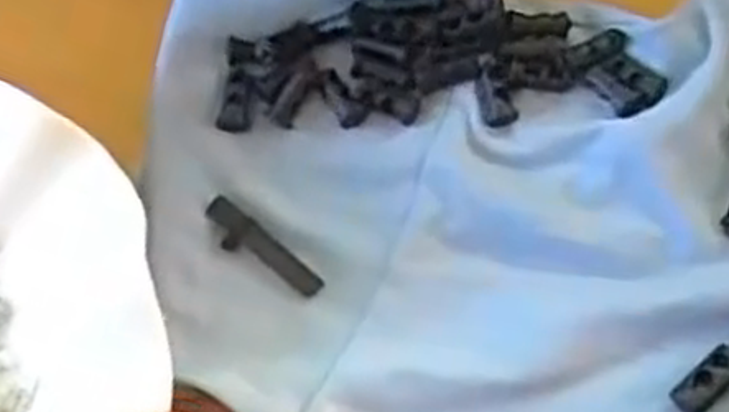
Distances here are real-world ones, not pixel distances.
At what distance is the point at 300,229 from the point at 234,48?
2.04 inches

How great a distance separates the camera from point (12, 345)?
30.3 cm

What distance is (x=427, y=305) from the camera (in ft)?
0.972

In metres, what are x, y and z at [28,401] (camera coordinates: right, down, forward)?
(-0.081, 0.047, 0.298)

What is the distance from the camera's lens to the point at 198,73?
0.317 meters

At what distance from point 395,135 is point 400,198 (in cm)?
1.7

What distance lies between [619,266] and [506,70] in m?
0.059

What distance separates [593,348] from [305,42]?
11.0cm

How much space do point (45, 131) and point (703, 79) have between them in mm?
163

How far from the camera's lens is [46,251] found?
0.299 meters

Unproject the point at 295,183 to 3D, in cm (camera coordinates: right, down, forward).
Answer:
(-1.8, -0.6, 31.2)

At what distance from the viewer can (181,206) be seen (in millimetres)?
307

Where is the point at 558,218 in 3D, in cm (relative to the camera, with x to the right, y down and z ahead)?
(4.9, 0.3, 29.9)

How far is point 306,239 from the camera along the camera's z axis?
1.006 feet

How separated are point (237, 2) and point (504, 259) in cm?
9.9

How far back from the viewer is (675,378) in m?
0.283

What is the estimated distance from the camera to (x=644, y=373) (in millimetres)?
285

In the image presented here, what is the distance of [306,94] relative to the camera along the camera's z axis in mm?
317
